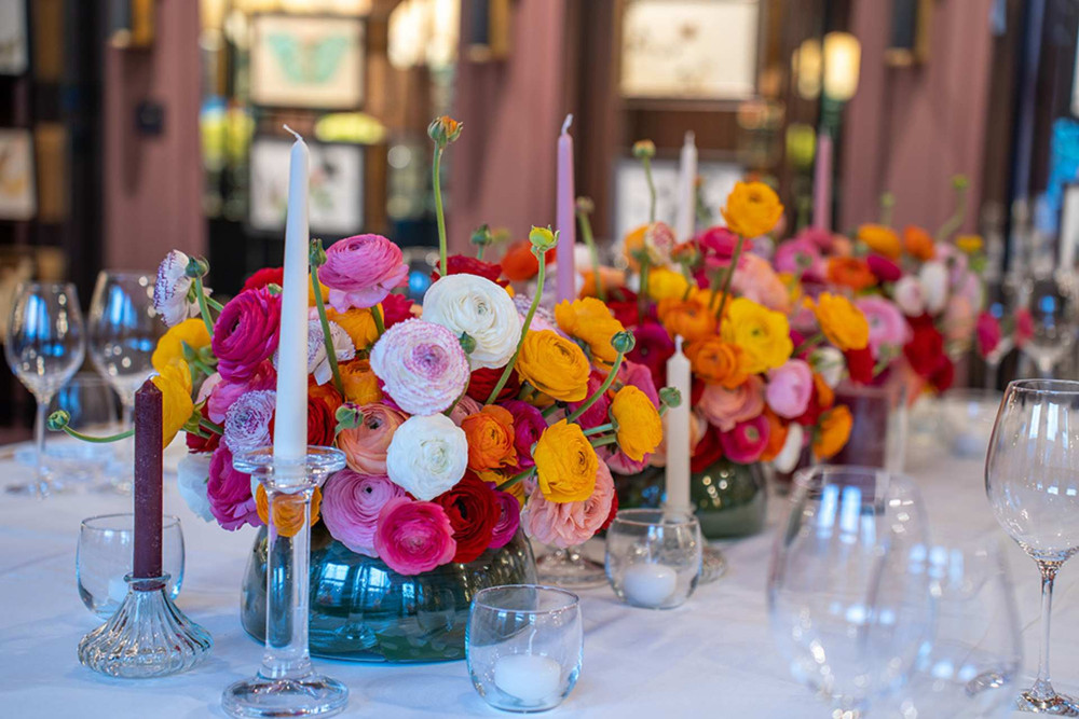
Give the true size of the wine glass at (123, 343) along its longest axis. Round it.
21 centimetres

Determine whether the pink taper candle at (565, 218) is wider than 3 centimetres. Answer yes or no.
No

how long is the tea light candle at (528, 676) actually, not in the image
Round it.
4 centimetres

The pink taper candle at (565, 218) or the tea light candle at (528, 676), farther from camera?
The pink taper candle

